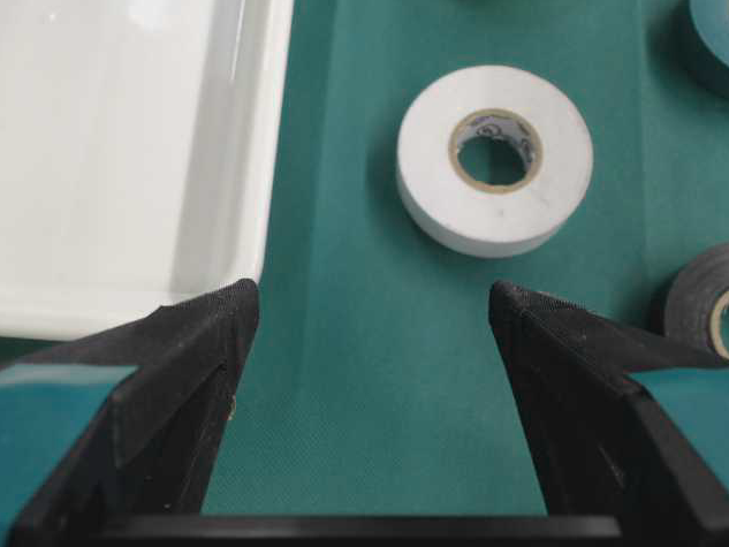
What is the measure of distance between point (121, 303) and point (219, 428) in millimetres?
154

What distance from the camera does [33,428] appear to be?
8.8 cm

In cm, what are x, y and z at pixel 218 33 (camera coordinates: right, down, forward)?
(-6.3, -10.3, 31.4)

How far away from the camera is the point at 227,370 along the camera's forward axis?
0.471 ft

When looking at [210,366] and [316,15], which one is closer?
[210,366]

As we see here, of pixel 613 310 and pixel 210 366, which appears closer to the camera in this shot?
pixel 210 366

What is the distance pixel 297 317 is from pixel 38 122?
0.447 feet

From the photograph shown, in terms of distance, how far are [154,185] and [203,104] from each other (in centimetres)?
4.1

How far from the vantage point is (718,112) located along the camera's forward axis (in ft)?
1.025

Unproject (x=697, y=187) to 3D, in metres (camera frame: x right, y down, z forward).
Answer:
(0.136, -0.035, 0.301)

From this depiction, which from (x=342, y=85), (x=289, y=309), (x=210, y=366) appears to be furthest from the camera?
(x=342, y=85)

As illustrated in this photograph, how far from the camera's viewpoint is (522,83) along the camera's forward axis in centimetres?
29.3

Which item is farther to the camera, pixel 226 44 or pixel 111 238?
pixel 226 44

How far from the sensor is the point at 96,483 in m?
0.090

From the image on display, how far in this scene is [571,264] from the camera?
289 mm

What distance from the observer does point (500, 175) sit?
300mm

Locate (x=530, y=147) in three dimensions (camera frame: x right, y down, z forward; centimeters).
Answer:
(6.5, -5.0, 29.0)

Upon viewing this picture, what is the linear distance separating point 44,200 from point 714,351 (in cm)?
26.0

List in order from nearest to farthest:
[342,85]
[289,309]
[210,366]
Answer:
1. [210,366]
2. [289,309]
3. [342,85]

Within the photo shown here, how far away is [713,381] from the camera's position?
0.315ft

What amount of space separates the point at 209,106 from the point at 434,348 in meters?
0.136

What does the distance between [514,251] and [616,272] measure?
0.043 meters

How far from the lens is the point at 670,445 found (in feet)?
0.286
